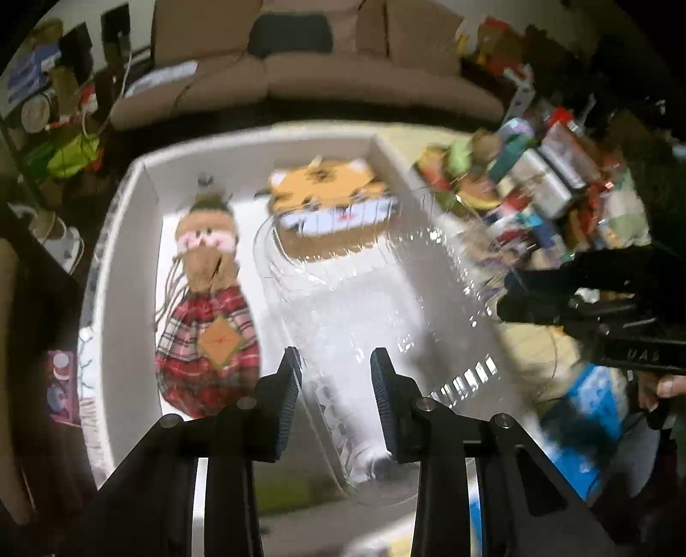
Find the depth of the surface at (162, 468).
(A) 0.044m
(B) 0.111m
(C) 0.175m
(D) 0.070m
A

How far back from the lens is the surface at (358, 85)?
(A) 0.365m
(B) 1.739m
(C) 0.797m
C

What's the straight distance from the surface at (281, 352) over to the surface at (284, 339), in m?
0.014m

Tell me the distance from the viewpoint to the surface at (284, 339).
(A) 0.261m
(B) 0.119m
A

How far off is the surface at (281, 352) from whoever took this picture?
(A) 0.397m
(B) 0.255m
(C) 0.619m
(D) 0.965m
B

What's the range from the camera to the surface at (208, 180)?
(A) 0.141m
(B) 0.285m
B

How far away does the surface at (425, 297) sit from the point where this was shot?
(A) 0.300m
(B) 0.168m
A

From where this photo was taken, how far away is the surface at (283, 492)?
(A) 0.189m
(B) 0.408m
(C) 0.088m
A

